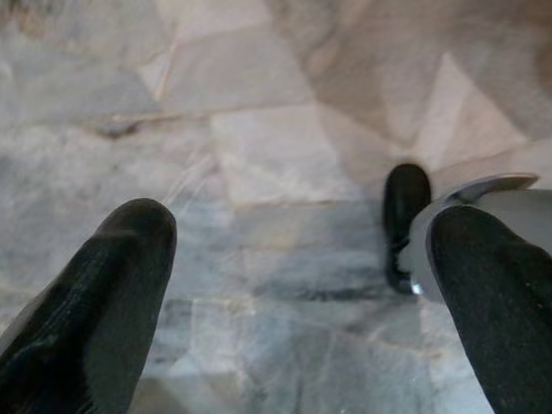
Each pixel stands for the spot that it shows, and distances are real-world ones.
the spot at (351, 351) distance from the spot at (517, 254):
62.1 cm
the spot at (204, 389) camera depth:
71.4 cm
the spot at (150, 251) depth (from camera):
8.3 cm
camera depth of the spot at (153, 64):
66.8 cm
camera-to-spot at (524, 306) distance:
6.6 cm
